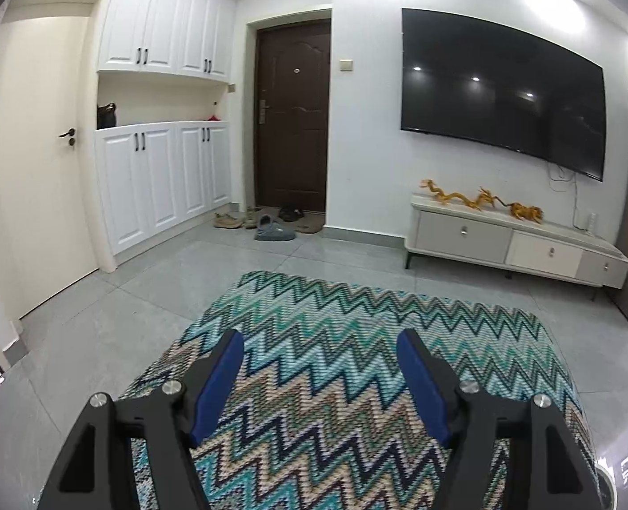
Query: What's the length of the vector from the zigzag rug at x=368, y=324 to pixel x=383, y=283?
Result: around 1.09 metres
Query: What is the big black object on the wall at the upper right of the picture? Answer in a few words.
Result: A flat-screen television
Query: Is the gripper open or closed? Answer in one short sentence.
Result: The gripper is open.
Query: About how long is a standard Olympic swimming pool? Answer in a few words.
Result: About 50 metres
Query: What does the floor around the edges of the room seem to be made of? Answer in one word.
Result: Tile
